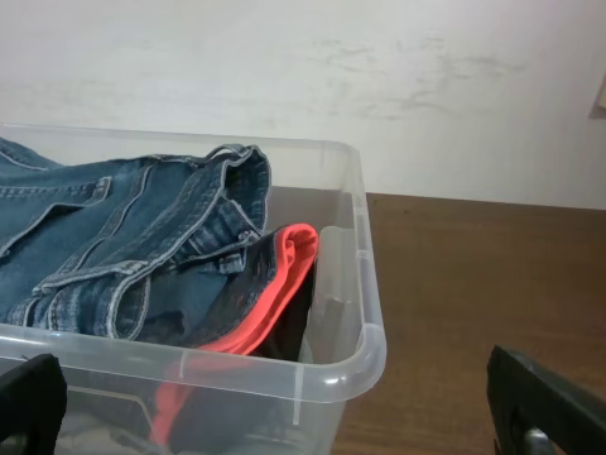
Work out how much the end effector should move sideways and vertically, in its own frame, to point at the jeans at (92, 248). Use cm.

10.5 centimetres to the left, then 4.8 centimetres down

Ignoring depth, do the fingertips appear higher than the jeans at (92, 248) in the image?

no

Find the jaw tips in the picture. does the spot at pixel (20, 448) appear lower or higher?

lower

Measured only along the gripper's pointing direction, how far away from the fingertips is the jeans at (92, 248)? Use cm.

15.5 centimetres

